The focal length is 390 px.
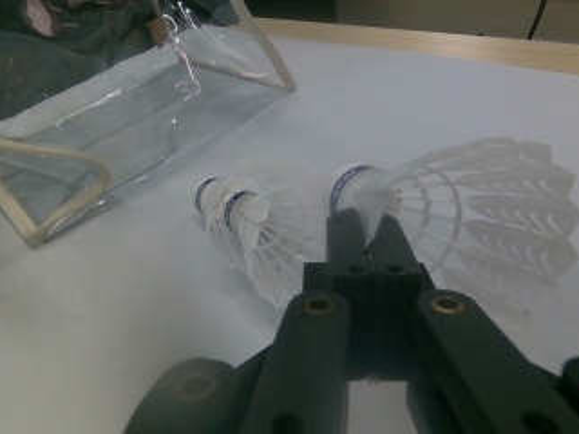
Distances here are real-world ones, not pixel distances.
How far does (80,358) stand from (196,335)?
0.196 ft

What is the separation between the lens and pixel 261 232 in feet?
0.590

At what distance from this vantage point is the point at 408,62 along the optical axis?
355 millimetres

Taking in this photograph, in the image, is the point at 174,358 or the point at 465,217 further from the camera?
the point at 174,358

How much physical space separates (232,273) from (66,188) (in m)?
0.182

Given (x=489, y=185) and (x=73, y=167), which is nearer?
(x=489, y=185)

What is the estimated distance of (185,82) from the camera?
0.442m

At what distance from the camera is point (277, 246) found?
0.176m

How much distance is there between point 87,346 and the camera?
208 millimetres

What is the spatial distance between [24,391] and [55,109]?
35.2 cm

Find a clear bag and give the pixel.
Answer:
(113, 109)

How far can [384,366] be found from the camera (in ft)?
0.256

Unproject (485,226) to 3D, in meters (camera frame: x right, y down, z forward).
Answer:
(0.067, 0.003, 0.129)

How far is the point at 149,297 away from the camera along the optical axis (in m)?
0.222

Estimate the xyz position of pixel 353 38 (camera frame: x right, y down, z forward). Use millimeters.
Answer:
(80, -219, 476)

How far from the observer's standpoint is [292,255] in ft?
0.567

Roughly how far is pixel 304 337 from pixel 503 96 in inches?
11.40

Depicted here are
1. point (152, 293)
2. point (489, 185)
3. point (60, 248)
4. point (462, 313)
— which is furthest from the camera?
point (60, 248)
